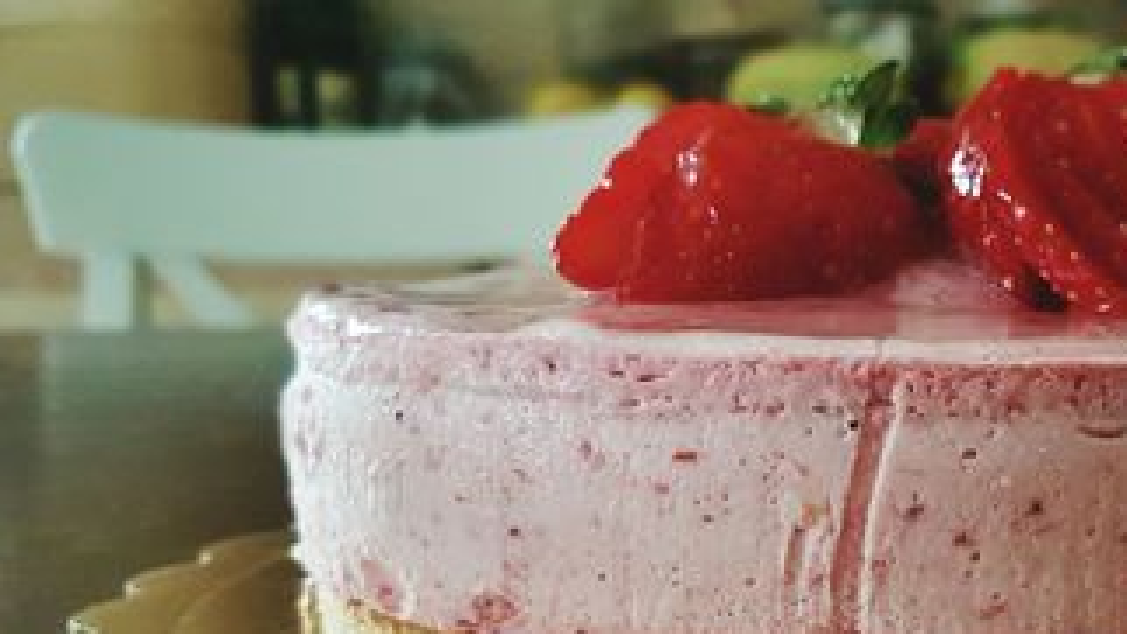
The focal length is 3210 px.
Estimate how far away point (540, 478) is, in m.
0.454
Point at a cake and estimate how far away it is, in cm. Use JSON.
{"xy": [915, 513], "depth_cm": 44.0}
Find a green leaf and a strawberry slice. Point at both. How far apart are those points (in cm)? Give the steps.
Green leaf: pixel (866, 106), depth: about 50.0 cm
Strawberry slice: pixel (740, 215), depth: about 47.7 cm
Gap across the image: about 2.7 cm
Depth gap = 50.0 - 47.7 = 2.3 cm
Straight-line distance = sqrt(gap across the image^2 + depth gap^2) = sqrt(2.7^2 + 2.3^2) = 3.5 cm
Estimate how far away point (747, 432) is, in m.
0.440
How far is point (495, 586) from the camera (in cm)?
46.3
